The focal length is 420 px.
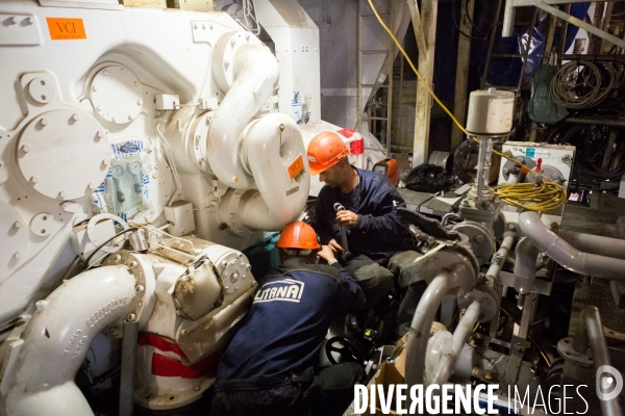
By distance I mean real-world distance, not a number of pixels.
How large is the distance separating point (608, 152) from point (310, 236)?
450 cm

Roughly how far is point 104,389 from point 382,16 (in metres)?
5.32

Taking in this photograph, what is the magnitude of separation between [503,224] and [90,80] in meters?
2.38

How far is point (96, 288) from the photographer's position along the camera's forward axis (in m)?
2.08

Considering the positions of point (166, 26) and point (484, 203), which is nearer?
point (484, 203)

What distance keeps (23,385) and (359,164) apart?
10.6 ft

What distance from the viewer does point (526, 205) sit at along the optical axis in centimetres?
236

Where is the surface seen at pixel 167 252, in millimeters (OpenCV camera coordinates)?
(-873, 266, 2533)

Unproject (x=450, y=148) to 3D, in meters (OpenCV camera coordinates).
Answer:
(2.19, -0.95, 6.71)

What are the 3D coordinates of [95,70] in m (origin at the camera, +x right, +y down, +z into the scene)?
(-1.22, -0.78, 2.38)

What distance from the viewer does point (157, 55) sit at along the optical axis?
2.57 meters

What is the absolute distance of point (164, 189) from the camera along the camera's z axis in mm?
2932

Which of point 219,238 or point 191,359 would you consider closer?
point 191,359

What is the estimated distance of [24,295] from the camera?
2152 mm

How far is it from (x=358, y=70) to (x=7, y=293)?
5148 millimetres

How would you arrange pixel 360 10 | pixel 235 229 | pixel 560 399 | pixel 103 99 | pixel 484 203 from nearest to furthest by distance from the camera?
pixel 560 399
pixel 484 203
pixel 103 99
pixel 235 229
pixel 360 10

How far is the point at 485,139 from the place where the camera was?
194 centimetres

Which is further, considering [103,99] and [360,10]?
[360,10]

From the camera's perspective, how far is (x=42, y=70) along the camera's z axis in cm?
207

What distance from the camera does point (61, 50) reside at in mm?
2125

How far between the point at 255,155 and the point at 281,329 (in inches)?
41.7

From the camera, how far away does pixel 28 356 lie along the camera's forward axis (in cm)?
190

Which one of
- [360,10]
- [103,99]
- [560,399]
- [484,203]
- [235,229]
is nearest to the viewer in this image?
[560,399]
